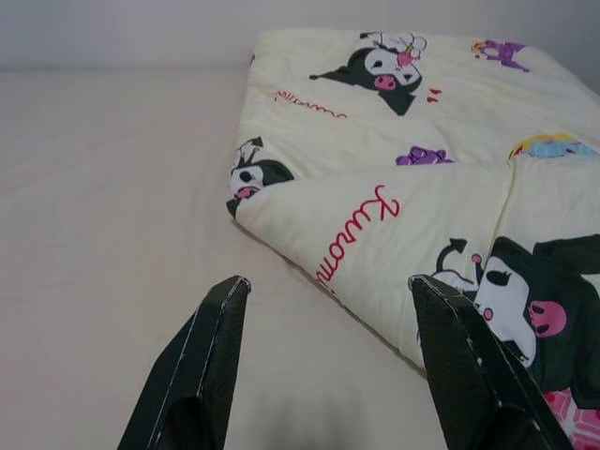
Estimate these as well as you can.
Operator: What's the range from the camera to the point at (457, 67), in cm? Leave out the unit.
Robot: 77.4
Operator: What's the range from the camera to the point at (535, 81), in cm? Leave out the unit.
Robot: 73.5
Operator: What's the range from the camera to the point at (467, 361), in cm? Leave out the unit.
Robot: 7.7
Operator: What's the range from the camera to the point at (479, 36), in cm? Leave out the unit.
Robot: 88.1
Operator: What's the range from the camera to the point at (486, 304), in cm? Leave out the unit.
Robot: 36.7
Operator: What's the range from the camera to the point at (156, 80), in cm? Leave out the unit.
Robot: 88.1
